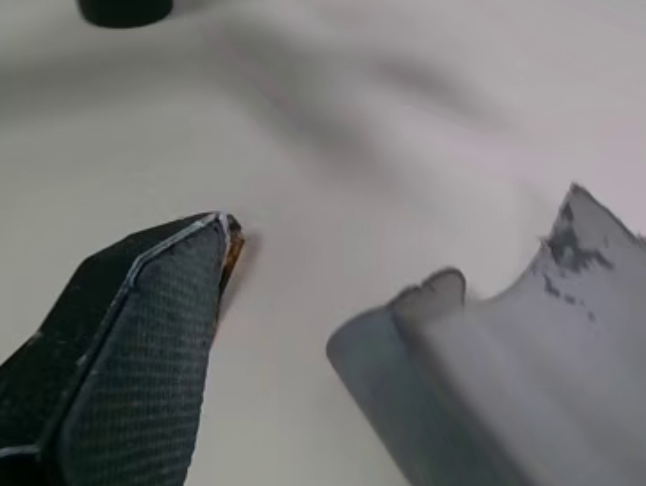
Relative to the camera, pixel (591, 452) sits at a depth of 23 centimetres.
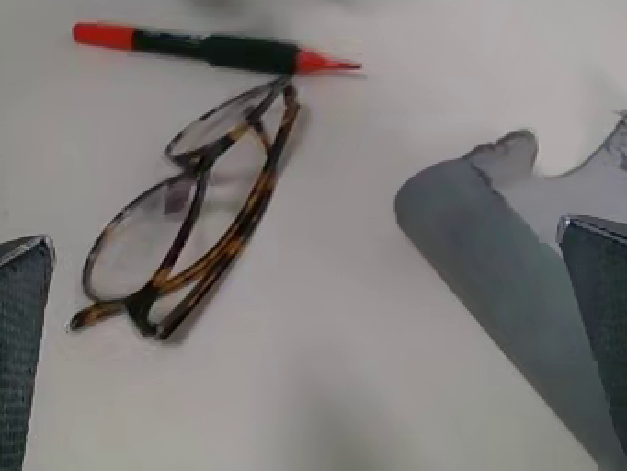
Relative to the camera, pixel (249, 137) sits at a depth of 30 centimetres.
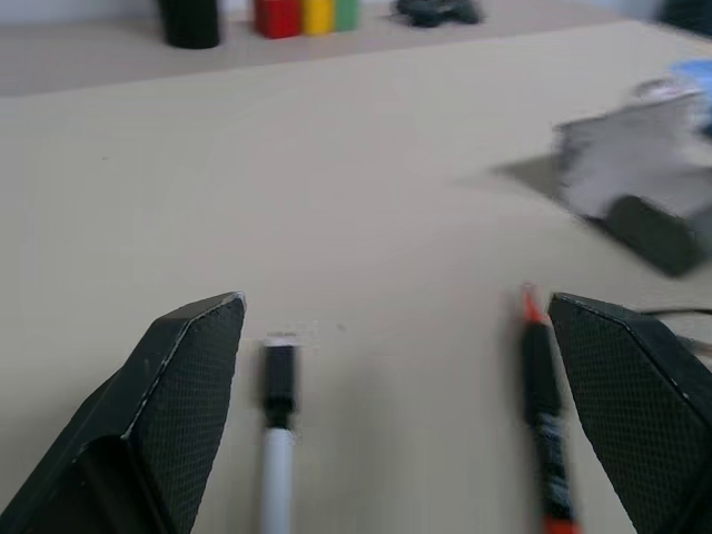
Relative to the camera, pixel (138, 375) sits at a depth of 6 centimetres.
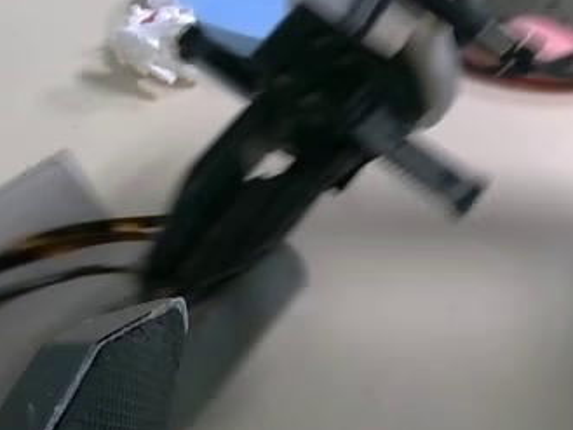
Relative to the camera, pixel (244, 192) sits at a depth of 22 centimetres.
